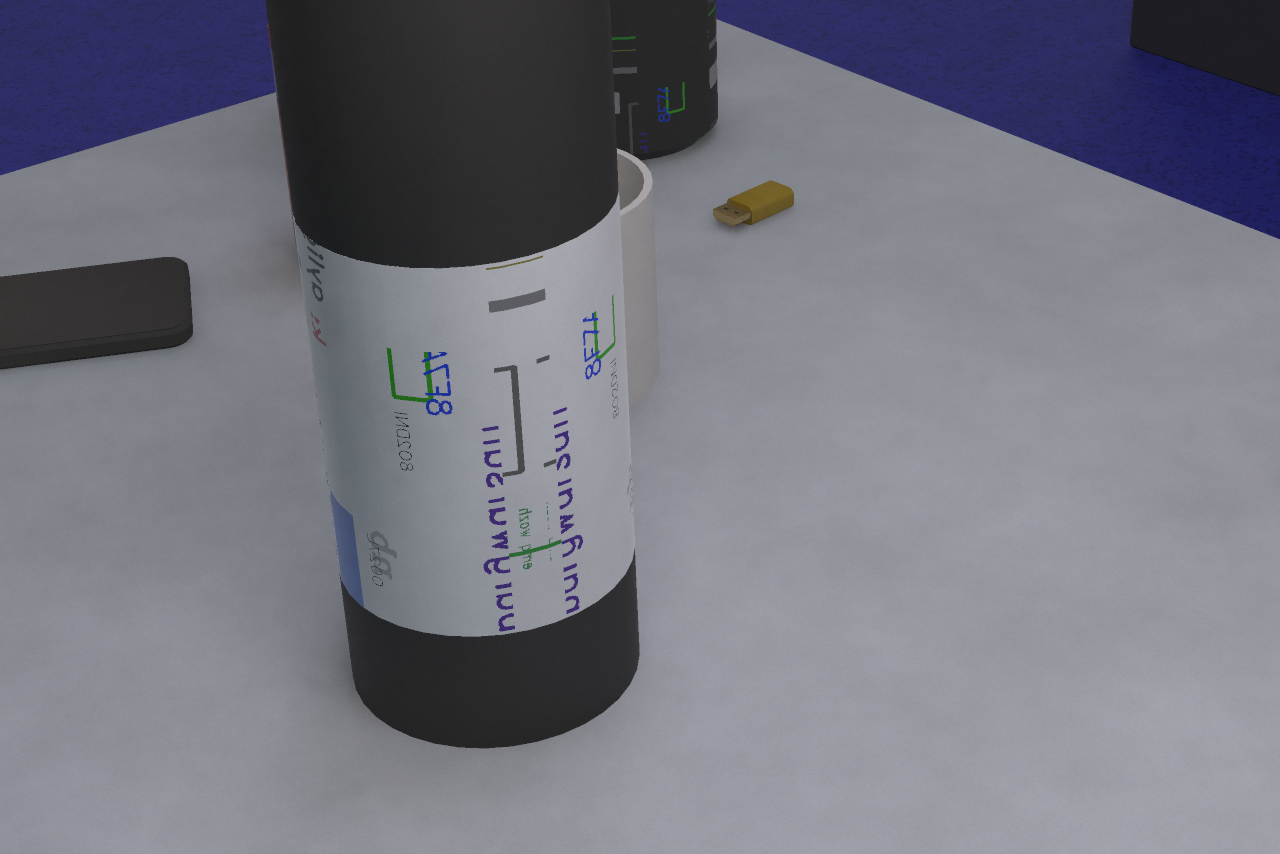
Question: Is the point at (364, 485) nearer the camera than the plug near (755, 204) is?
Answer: yes

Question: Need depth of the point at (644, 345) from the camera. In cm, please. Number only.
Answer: 79.6

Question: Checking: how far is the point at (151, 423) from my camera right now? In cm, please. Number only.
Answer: 80.1

